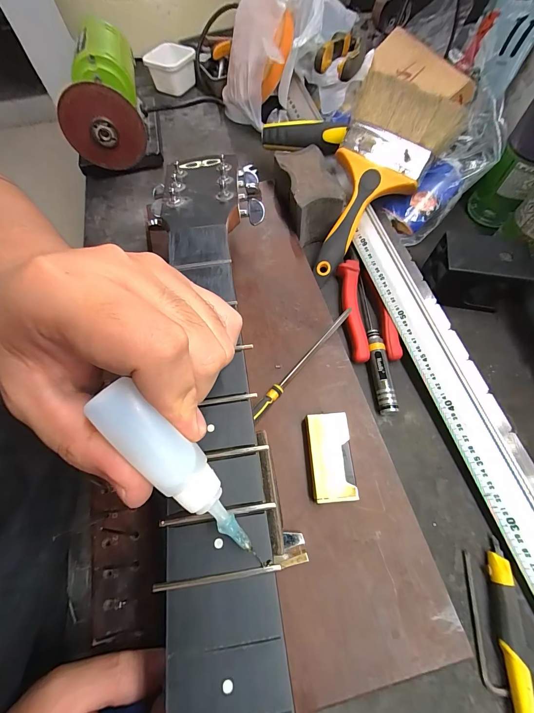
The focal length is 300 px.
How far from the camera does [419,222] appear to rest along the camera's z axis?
1.168ft

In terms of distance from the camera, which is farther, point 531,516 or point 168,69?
point 168,69

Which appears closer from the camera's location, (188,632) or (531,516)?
(188,632)

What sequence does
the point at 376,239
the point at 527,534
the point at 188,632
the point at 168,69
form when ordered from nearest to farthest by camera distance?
the point at 188,632 → the point at 527,534 → the point at 376,239 → the point at 168,69

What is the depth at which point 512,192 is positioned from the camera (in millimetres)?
340

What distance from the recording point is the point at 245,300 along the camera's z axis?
0.328m

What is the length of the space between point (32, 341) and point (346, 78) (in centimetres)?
46.7

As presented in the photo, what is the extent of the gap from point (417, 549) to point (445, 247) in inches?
11.11

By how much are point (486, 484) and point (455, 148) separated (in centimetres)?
35.8

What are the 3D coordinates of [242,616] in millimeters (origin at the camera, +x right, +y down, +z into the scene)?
(-11, 112, 128)

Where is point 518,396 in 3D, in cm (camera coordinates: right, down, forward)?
(25.1, 4.0, 29.5)

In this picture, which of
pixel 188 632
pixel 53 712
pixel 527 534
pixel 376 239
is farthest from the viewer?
pixel 376 239

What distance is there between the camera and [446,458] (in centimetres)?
27.1

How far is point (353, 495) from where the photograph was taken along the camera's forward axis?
22.8 cm

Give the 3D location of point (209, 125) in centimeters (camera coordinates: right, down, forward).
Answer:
(-9.9, -39.8, 51.0)

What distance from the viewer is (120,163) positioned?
383 mm

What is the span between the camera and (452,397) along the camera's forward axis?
275 millimetres

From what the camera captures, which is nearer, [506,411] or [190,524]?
[190,524]

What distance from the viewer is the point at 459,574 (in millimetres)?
237

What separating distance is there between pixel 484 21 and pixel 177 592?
645mm

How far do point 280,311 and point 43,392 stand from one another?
0.232 metres

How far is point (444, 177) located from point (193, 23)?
62.9 centimetres

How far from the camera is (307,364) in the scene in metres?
0.287
